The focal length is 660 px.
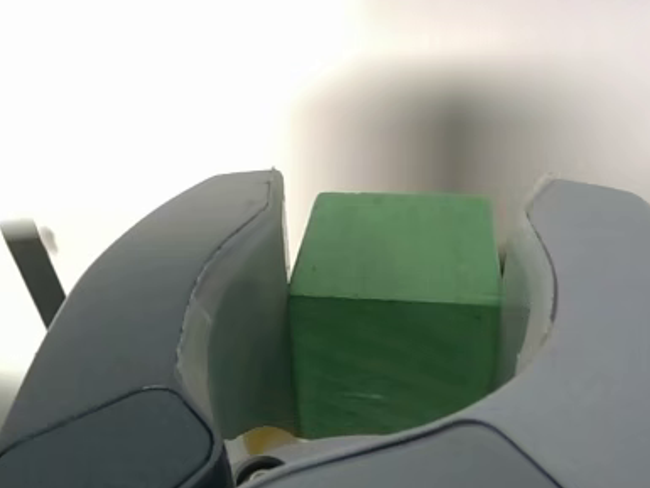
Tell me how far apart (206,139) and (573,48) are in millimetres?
154

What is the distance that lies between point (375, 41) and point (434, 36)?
23 millimetres

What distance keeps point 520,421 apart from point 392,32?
0.221 metres

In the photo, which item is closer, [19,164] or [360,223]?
[360,223]

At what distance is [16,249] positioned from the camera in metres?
0.326

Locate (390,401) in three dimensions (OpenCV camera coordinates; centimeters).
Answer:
(1.2, 2.8, 11.9)

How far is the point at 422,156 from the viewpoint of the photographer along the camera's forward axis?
286 mm

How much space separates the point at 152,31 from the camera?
26.5 centimetres

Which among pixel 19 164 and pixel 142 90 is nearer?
pixel 142 90

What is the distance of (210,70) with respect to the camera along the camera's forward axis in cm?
27.2

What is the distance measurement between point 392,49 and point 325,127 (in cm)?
4.3

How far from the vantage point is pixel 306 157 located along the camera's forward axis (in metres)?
0.290

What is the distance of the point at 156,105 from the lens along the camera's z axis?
28.2 centimetres

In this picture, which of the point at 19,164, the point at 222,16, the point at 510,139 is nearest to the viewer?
the point at 222,16

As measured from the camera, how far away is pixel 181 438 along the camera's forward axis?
6.9 cm

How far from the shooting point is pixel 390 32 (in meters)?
0.260

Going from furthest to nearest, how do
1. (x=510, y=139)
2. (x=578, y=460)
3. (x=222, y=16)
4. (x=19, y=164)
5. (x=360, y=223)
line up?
(x=19, y=164), (x=510, y=139), (x=222, y=16), (x=360, y=223), (x=578, y=460)

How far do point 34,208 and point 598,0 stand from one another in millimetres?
262

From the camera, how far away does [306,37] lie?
263 mm

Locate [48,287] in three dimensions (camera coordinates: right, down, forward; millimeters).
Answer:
(-145, 23, 337)

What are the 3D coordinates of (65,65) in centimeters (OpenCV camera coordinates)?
(-11.1, -7.7, 27.4)

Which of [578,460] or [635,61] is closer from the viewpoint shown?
[578,460]

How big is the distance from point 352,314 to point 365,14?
0.583ft
